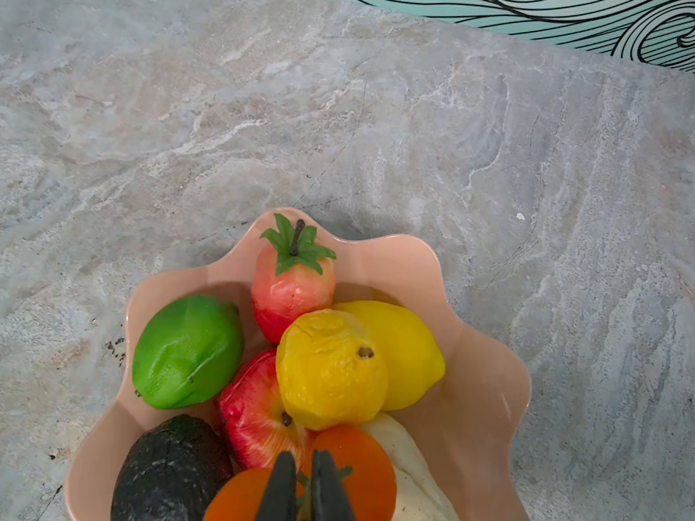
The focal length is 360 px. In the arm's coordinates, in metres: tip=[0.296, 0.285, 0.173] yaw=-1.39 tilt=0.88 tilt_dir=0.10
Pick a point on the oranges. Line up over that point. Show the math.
Oranges: pixel (363, 480)
Where the gripper would land: (274, 446)
Offset right in the picture ≈ 0.034 m
Offset up in the picture ≈ -0.009 m
Picture right, in the arm's axes = (cos(yaw), sin(yaw)) = (cos(-1.39), sin(-1.39)) = (0.180, -0.984)
Picture up, in the arm's axes = (-sin(yaw), cos(yaw)) = (0.984, 0.180)
Move = offset right * picture right + offset up * picture up = 0.034 * (0.180, -0.984) + (-0.009) * (0.984, 0.180) = (-0.003, -0.035) m
Goal = tip + move = (0.296, 0.285) + (-0.003, -0.035) = (0.293, 0.250) m
Length of the move = sqrt((-0.003)^2 + (-0.035)^2) = 0.035 m
Lined up already (within 0.02 m)? 0.035 >= 0.02, so no
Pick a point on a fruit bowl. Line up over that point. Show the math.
Fruit bowl: pixel (486, 410)
Where the gripper would land: (274, 446)
Offset right in the picture ≈ 0.131 m
Offset up in the picture ≈ 0.020 m
Picture right, in the arm's axes = (cos(yaw), sin(yaw)) = (cos(-1.39), sin(-1.39)) = (0.180, -0.984)
Picture up, in the arm's axes = (-sin(yaw), cos(yaw)) = (0.984, 0.180)
Move = offset right * picture right + offset up * picture up = 0.131 * (0.180, -0.984) + 0.020 * (0.984, 0.180) = (0.043, -0.125) m
Goal = tip + move = (0.296, 0.285) + (0.043, -0.125) = (0.339, 0.160) m
Length of the move = sqrt(0.043^2 + (-0.125)^2) = 0.132 m
Lined up already (within 0.02 m)? 0.132 >= 0.02, so no
